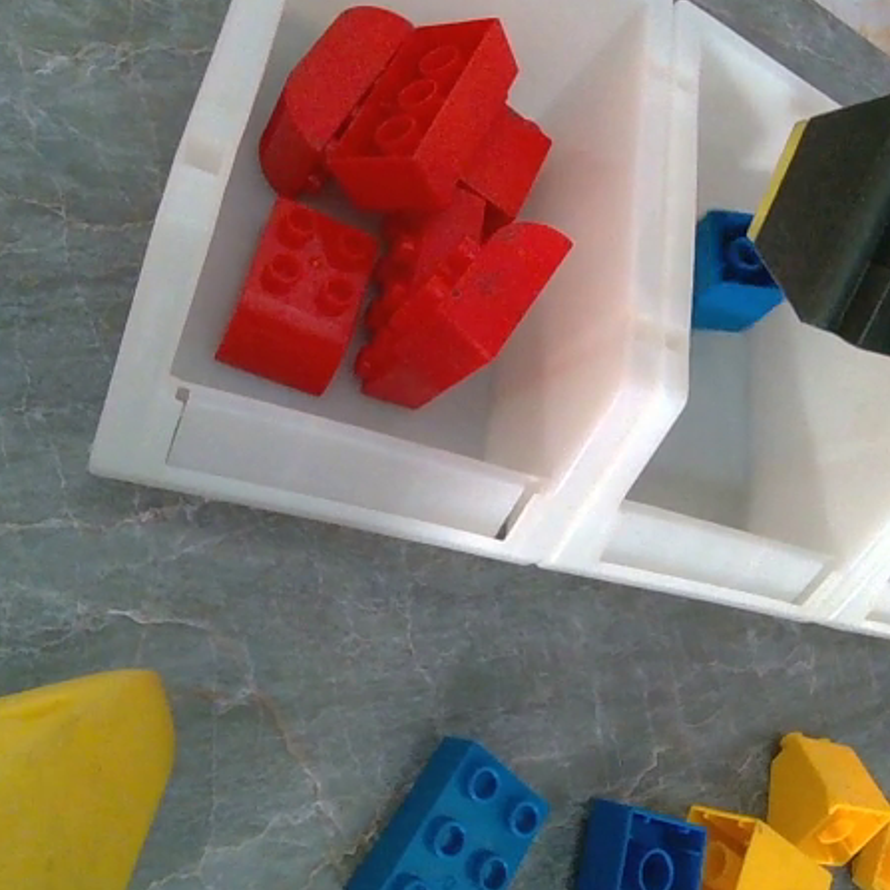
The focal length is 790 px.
Q1. How far must the fingertips go to be at the containers at <608, 516>? Reply in plain English.
A1. The containers at <608, 516> is located 13.2 cm from the end effector's fingertips.

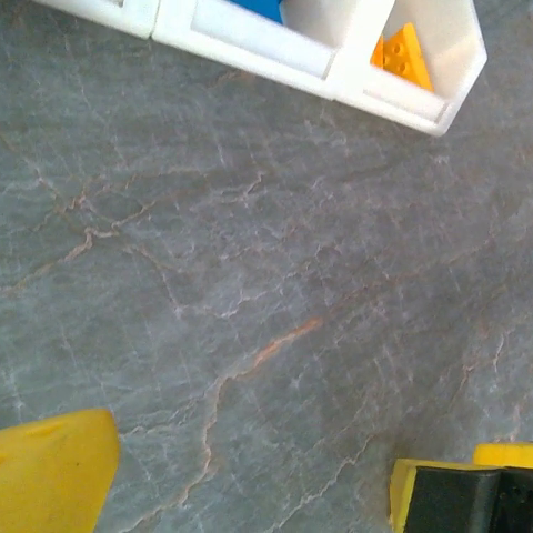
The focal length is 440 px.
Q2. How far must the fingertips go to be at the containers at <339, 69>? Reply in plain English.
A2. The containers at <339, 69> is located 24.1 cm from the end effector's fingertips.

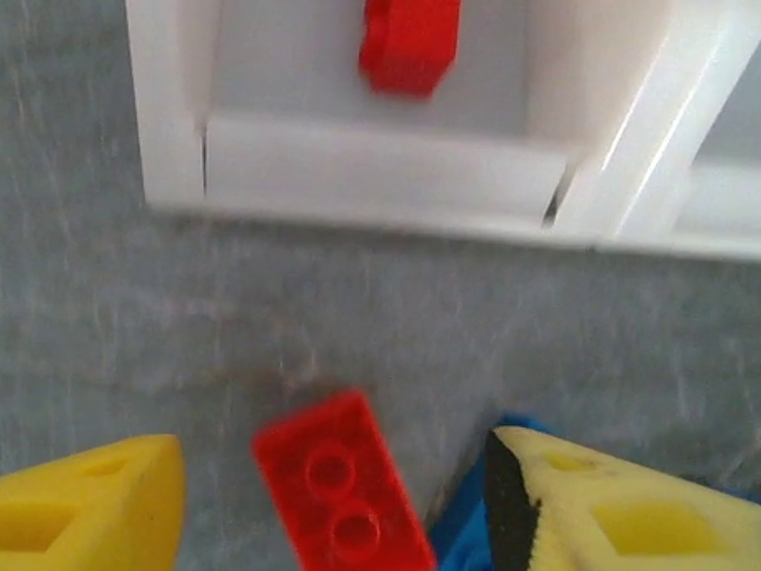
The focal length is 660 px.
Q3. How far must the fingertips go to be at the blue brick at <463, 541>? Reply in plain English.
A3. The blue brick at <463, 541> is located 9.9 cm from the end effector's fingertips.

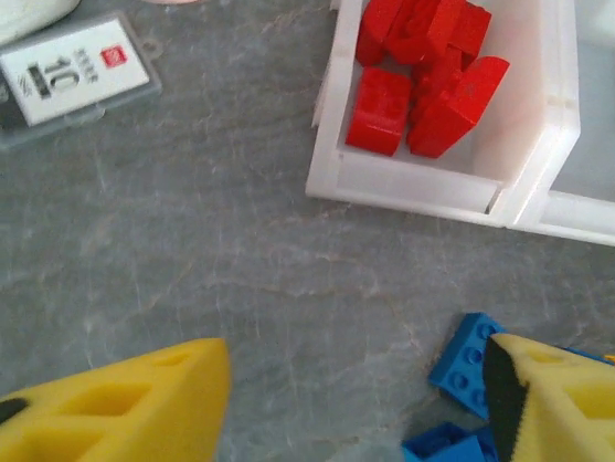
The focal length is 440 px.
Q4. How far must the fingertips go to be at the containers at <409, 186>? Reply in plain English.
A4. The containers at <409, 186> is located 15.2 cm from the end effector's fingertips.

